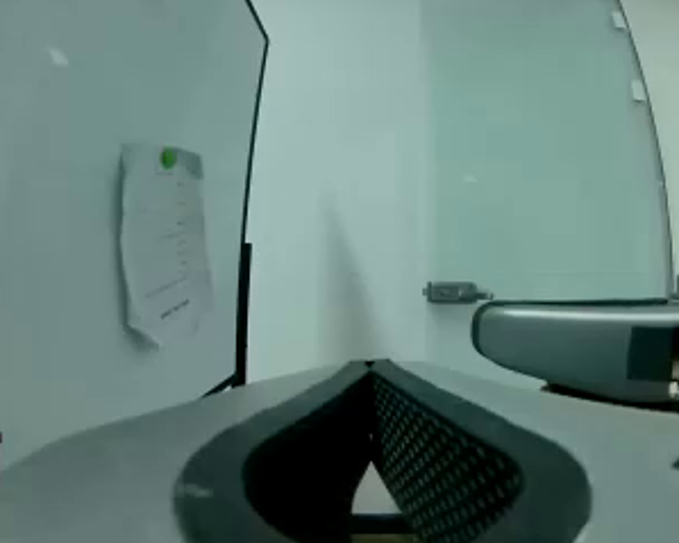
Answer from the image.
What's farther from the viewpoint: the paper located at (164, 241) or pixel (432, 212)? pixel (432, 212)
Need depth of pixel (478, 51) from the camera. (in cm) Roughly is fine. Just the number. 115
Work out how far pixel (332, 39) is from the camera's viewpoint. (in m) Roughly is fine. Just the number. 1.26
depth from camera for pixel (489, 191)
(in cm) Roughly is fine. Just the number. 118
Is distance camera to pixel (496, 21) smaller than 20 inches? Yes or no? No.
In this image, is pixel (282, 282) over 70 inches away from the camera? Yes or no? No.
